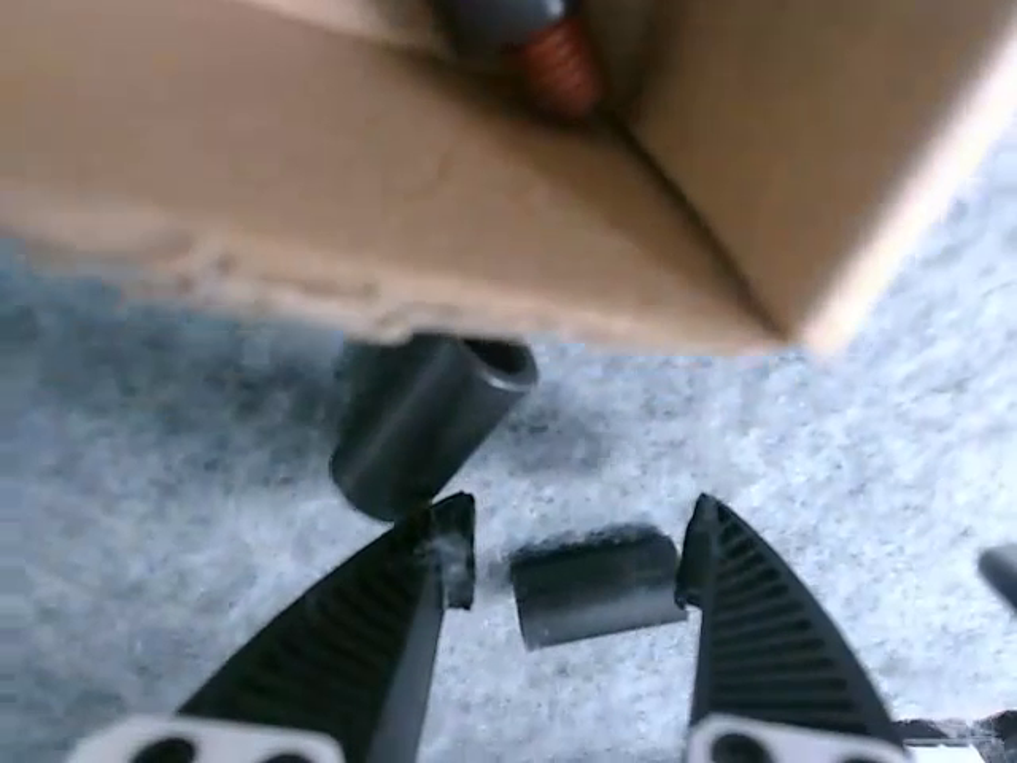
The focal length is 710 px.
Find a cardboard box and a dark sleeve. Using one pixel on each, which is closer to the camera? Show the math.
Cardboard box: at (396, 177), depth ≈ 6.1 cm
Dark sleeve: at (598, 585), depth ≈ 14.0 cm
Comparison: 6.1 < 14.0
Closer: cardboard box
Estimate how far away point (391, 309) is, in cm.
5.1
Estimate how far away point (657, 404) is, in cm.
12.6
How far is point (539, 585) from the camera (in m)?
0.141
